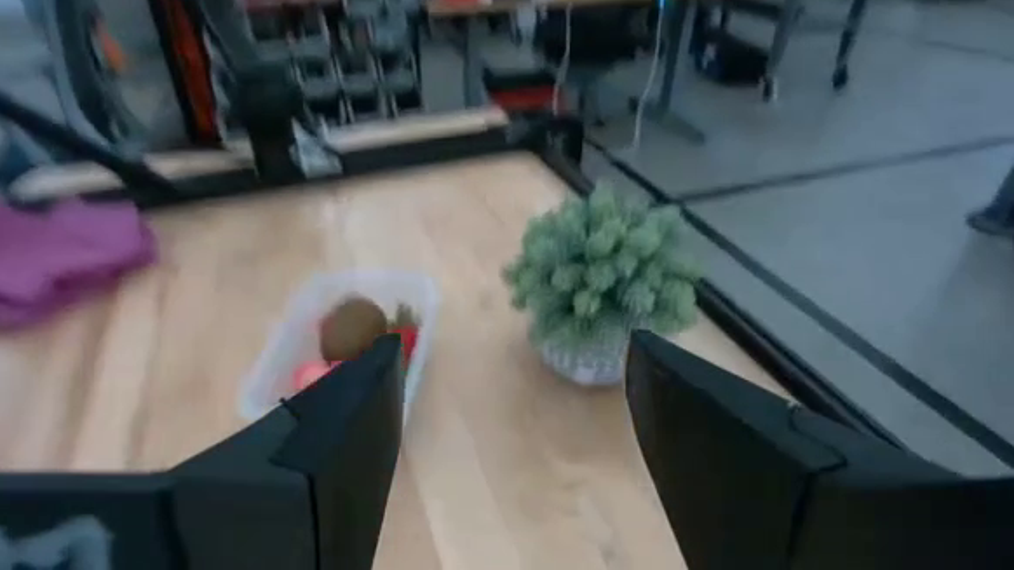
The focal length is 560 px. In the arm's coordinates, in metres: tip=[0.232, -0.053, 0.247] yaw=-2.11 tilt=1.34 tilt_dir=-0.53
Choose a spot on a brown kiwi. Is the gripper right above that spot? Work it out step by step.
Brown kiwi: pixel (354, 323)
Spot straight below the gripper: below the picture
Offset right in the picture ≈ -0.105 m
Offset up in the picture ≈ 0.274 m
Picture right, in the arm's axes = (cos(yaw), sin(yaw)) = (cos(-2.11), sin(-2.11)) = (-0.513, -0.858)
Picture up, in the arm's axes = (-sin(yaw), cos(yaw)) = (0.858, -0.513)
Move = offset right * picture right + offset up * picture up = -0.105 * (-0.513, -0.858) + 0.274 * (0.858, -0.513) = (0.289, -0.050) m
New position = tip + move = (0.232, -0.053) + (0.289, -0.050) = (0.521, -0.103) m
Distance to move = sqrt(0.289^2 + (-0.050)^2) = 0.293 m
Lined up (within 0.02 m)? 0.293 >= 0.02, so no
